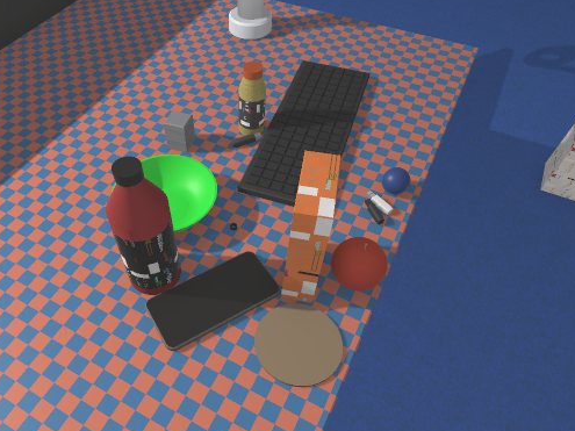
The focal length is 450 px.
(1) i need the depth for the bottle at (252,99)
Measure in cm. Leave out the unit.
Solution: 70.6
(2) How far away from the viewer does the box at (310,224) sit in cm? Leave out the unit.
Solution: 45.2
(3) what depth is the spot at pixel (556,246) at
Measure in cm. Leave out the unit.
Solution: 161.2
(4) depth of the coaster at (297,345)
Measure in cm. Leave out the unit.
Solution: 52.3
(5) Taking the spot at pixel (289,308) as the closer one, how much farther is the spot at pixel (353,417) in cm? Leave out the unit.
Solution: 62.2
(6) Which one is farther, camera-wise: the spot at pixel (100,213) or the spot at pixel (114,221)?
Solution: spot at pixel (100,213)
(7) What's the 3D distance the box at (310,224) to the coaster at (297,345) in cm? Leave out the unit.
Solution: 15.9
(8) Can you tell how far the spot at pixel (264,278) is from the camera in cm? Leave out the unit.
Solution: 57.3
